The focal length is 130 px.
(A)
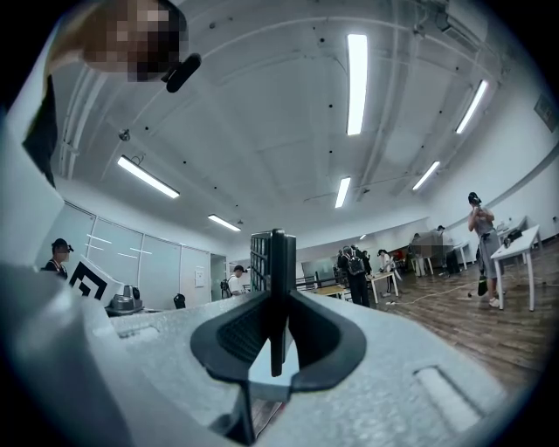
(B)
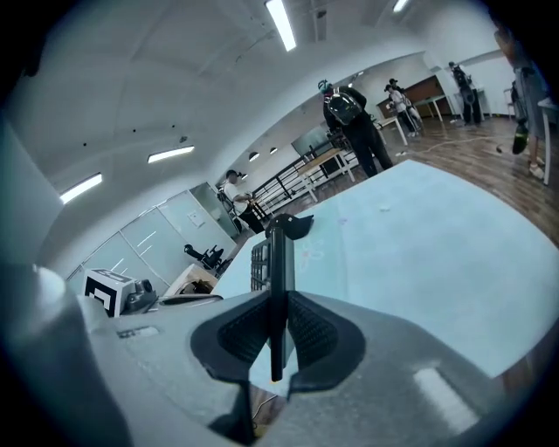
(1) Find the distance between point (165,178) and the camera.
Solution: 2.77 meters
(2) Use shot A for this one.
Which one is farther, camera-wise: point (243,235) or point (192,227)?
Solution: Point (243,235)
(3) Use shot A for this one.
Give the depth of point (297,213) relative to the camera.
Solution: 4.70 meters
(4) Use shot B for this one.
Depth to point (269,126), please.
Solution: 2.95 meters
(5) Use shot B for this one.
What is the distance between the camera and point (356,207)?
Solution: 0.48 meters
